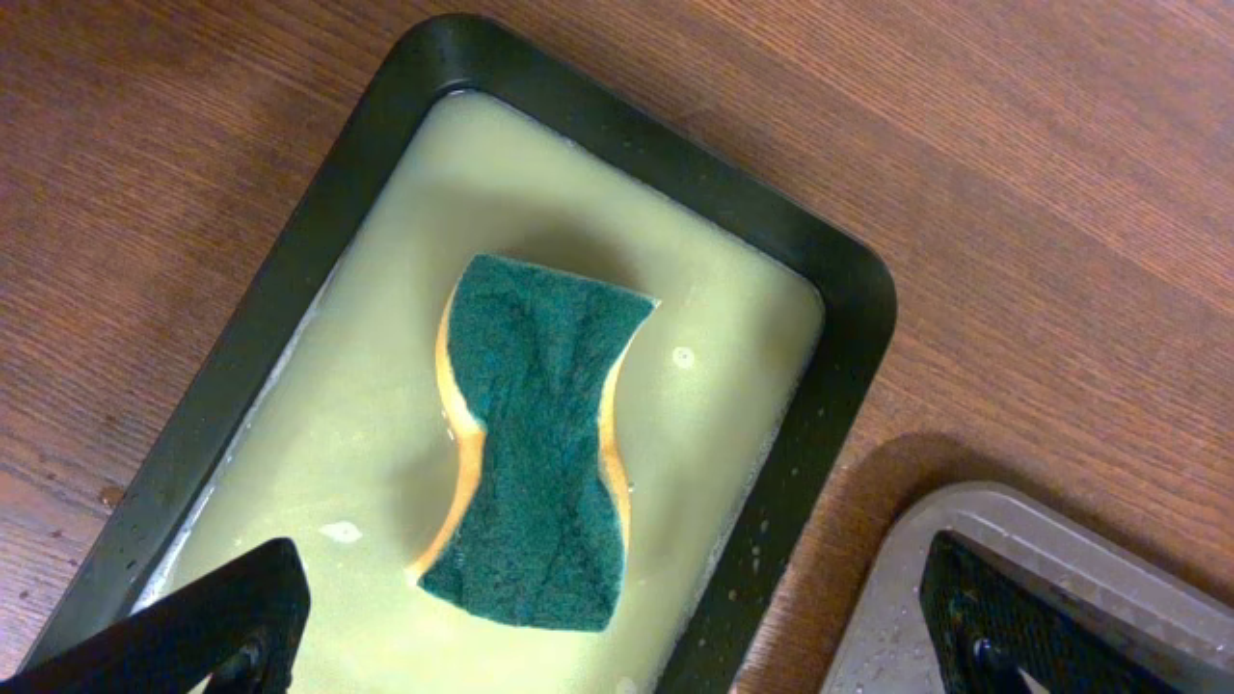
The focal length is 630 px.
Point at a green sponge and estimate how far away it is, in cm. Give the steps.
Position in the image: (525, 558)
Edge pixels: (510, 622), (553, 272)
Size in pixels = sqrt((553 - 510)^2 + (622 - 272)^2) = 353 px
Real size: about 11.3 cm
Depth = focal length * real size / size in pixels = 630 * 11.3 / 353 = 20.2 cm
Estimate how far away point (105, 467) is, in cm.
20.8
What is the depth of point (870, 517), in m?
0.26
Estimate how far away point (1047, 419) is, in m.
0.28
